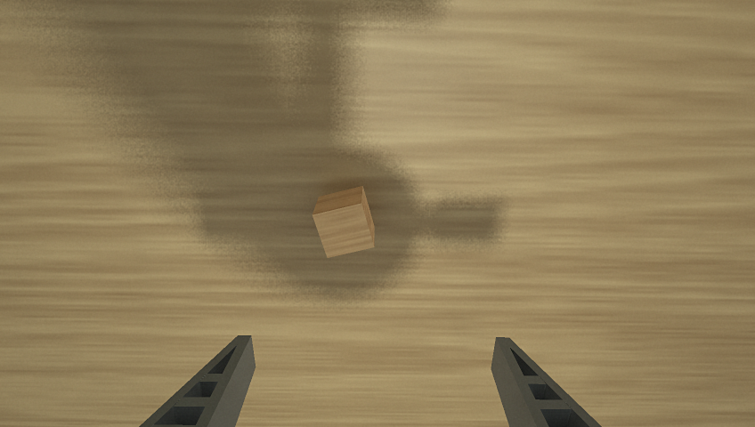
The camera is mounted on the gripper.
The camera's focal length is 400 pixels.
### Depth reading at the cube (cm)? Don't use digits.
Twenty-one centimetres.

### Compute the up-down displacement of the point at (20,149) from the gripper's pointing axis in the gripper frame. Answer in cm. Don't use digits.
Up three centimetres.

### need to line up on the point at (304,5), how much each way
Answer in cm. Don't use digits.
Left three centimetres, up eleven centimetres.

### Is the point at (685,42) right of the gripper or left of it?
Right.

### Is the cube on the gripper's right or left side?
Left.

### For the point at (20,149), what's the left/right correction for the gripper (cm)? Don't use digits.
Left twenty centimetres.

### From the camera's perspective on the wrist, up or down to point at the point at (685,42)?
Up.

